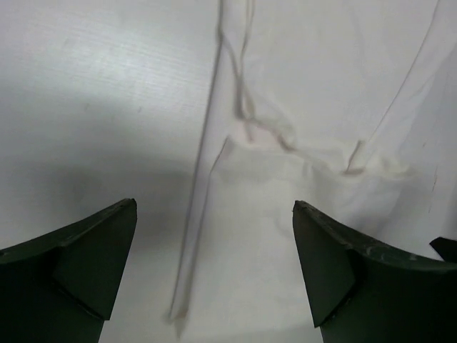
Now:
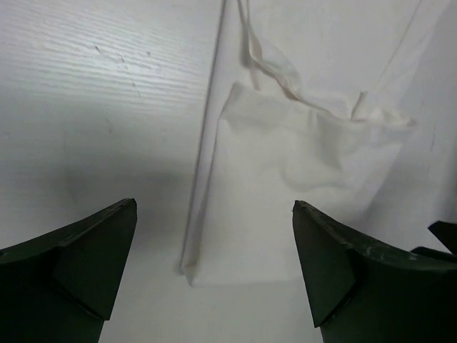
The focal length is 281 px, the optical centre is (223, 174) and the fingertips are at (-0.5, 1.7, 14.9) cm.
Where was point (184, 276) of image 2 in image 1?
[172, 326]
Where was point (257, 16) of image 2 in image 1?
[251, 72]
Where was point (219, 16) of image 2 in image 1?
[212, 72]
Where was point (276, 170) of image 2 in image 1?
[270, 220]
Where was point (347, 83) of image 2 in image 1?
[344, 133]
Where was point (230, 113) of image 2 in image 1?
[222, 167]
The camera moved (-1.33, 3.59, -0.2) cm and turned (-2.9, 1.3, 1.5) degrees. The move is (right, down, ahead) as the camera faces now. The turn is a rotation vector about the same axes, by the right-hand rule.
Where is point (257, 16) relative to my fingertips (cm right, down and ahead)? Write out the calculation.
Same point in image 1: (251, 72)
Lens distortion: small
Without the rotation = (251, 72) rotated by (2.9, -1.3, -1.5) degrees = (242, 55)
Parallax in y = 55 − 16 = 39 px
Pixels from centre = 55 − 174 = -119 px
Depth = (focal length × move down − pixels from centre × move ahead) ÷ parallax = (281 × 3.59 − (-119) × (-0.2)) ÷ 39 = (1008.79 − 23.8) ÷ 39 = 984.99 ÷ 39 = 25.3 cm
Right of the camera ≈ 3.1 cm
Down from the camera ≈ -14.4 cm
Offset = (right, down, depth) − fingertips = (3.1, -14.4, 25.3) − (-0.5, 1.7, 14.9) = (3.6, -16.1, 10.4) cm
Would the fingertips close on that exact spot? no
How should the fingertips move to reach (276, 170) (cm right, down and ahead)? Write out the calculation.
Same point in image 1: (270, 220)
Lens distortion: small
Without the rotation = (270, 220) rotated by (2.9, -1.3, -1.5) degrees = (264, 204)
Parallax in y = 204 − 170 = 34 px
Pixels from centre = 204 − 174 = 30 px
Depth = (focal length × move down − pixels from centre × move ahead) ÷ parallax = (281 × 3.59 − 30 × (-0.2)) ÷ 34 = (1008.79 − (-6)) ÷ 34 = 1014.79 ÷ 34 = 29.8 cm
Right of the camera = (x − centre x) × depth ÷ focal length = (276 − 223) × 29.8 ÷ 281 = 5.6 cm
Down from the camera = (y − centre y) × depth ÷ focal length = (170 − 174) × 29.8 ÷ 281 = -0.4 cm
Offset = (right, down, depth) − fingertips = (5.6, -0.4, 29.8) − (-0.5, 1.7, 14.9) = (6.1, -2.1, 14.9) cm
Would the fingertips close on that exact spot? no
